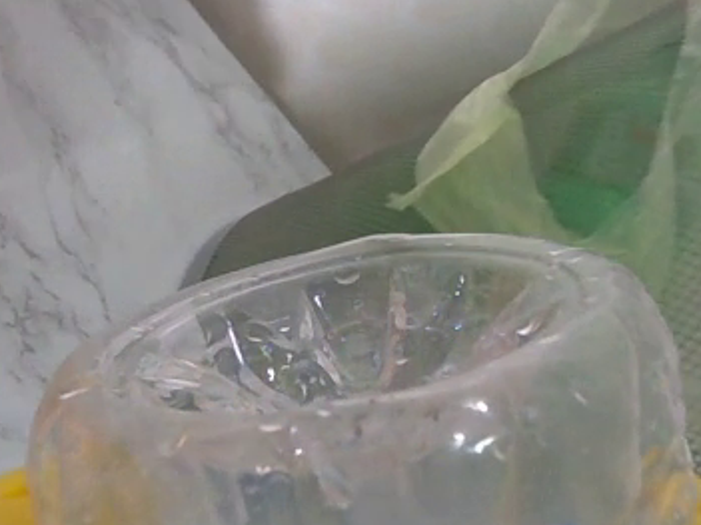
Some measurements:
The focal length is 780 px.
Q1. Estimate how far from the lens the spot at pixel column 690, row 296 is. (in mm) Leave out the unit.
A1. 214

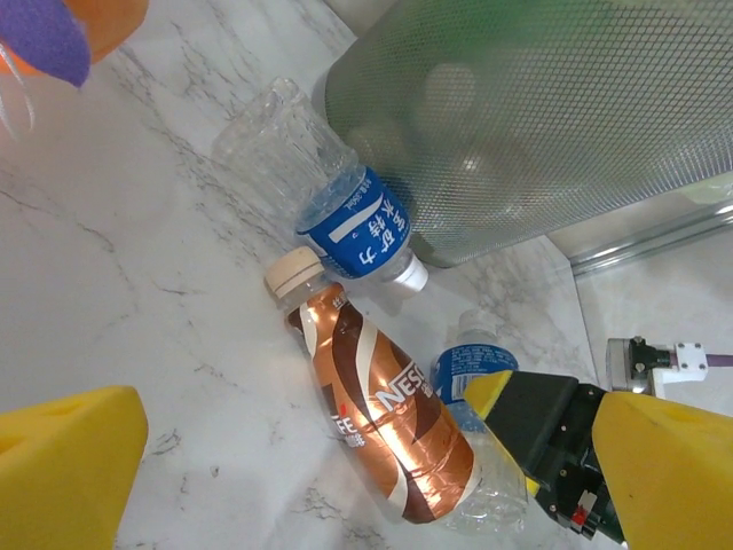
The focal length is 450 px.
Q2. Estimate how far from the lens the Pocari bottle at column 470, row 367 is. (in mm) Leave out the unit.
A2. 322

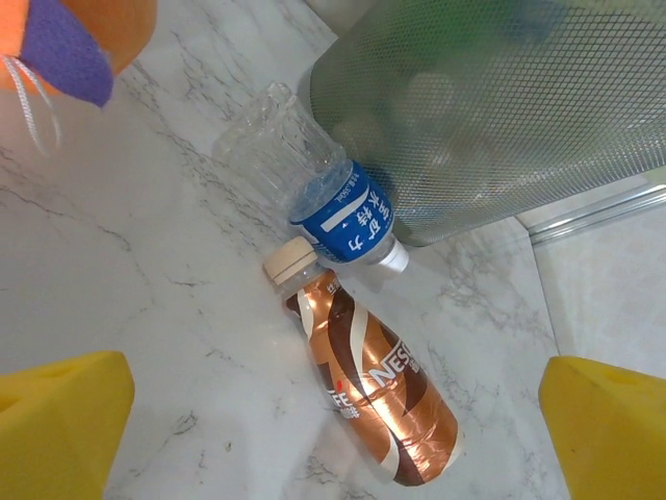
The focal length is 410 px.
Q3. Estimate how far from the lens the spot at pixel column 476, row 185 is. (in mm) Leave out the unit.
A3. 298

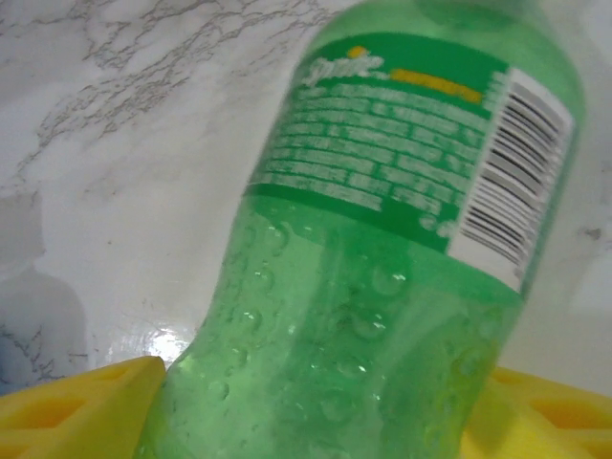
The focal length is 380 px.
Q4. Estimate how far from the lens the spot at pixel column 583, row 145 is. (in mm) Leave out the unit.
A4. 103

